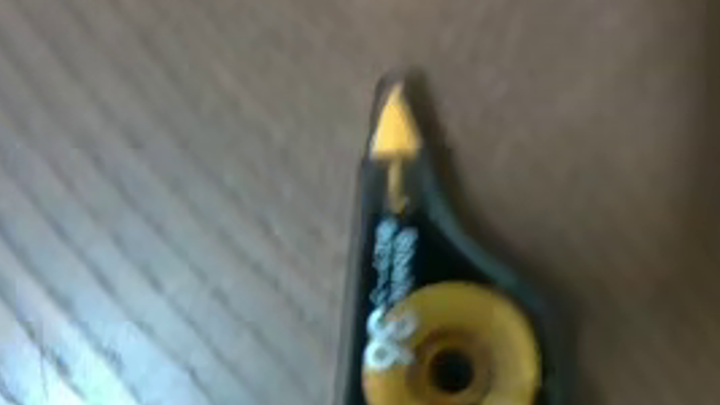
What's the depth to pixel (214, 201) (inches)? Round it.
Around 6 inches.
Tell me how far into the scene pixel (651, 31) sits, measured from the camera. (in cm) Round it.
Pixel (651, 31) sits about 16 centimetres away.
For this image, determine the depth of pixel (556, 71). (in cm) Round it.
It's about 16 centimetres away.
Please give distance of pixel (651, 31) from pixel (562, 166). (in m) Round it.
Somewhere around 0.03 metres.
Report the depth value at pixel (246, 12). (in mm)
Around 163 millimetres.
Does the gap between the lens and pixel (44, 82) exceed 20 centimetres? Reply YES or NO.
NO
